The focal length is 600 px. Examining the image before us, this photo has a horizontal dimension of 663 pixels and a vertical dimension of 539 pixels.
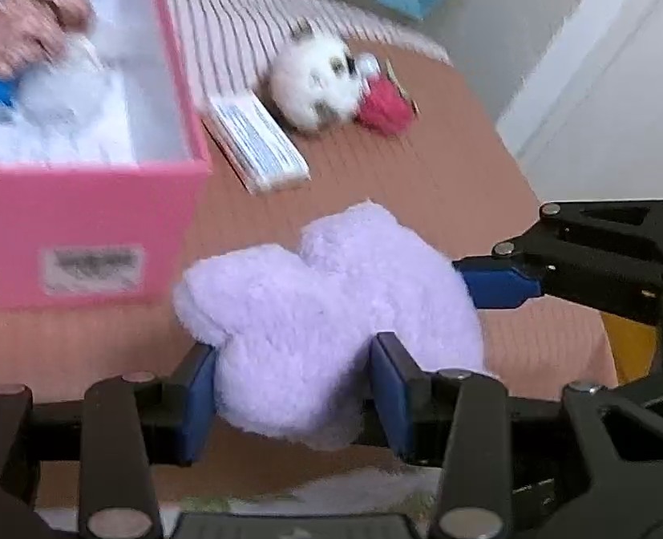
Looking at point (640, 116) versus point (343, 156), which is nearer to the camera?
point (343, 156)

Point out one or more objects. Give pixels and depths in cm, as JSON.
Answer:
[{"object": "lilac plush toy", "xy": [325, 326], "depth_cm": 14.9}, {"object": "pink plush", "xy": [386, 106], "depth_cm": 46.5}, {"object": "flat white packet", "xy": [257, 142], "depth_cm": 39.3}, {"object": "white plush", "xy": [313, 82], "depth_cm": 41.0}]

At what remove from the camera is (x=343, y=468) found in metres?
0.303

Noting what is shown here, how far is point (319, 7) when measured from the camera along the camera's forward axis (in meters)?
0.602

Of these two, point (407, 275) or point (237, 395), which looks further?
point (407, 275)

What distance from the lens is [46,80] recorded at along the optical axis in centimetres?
32.2

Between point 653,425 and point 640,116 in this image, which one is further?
point 640,116

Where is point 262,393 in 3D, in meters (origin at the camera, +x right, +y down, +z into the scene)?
(-0.016, 0.030, 0.140)

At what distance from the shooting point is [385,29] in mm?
626

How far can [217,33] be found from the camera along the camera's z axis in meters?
0.478

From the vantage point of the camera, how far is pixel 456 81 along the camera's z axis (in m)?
0.614

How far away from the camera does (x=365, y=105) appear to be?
466mm

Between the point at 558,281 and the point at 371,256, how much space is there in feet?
0.242

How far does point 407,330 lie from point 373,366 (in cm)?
2.3

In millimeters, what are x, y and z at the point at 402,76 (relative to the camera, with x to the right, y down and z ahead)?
(72, -189, 569)

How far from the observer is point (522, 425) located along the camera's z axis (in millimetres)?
97

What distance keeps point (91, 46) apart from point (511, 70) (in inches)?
27.17

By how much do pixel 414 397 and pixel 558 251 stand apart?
11.0cm
